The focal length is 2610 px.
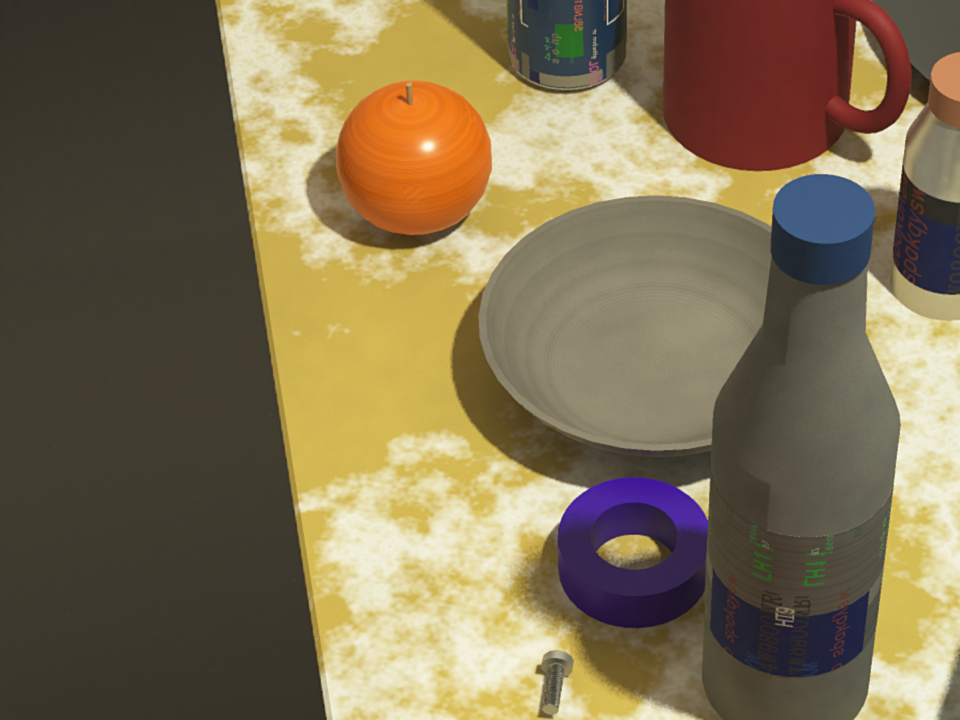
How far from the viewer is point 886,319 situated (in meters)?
1.057

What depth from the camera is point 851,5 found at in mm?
1060

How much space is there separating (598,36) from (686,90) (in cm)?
5.4

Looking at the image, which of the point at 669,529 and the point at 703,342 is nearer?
the point at 669,529

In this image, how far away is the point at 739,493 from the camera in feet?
2.733

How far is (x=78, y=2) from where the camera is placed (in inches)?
95.03

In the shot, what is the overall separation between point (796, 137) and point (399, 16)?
20.5cm

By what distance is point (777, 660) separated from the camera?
0.882 meters

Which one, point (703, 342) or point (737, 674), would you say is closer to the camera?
point (737, 674)

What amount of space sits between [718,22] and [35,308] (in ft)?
3.848

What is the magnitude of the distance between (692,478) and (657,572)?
2.59 inches

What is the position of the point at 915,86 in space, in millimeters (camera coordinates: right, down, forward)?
(193, -121, 1154)

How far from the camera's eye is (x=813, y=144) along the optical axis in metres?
1.118

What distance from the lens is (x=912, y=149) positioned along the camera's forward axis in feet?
3.312

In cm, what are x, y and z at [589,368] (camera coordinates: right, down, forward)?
(4.4, 0.3, 103.9)

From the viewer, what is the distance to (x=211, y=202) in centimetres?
222.1

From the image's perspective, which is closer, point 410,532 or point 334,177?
point 410,532
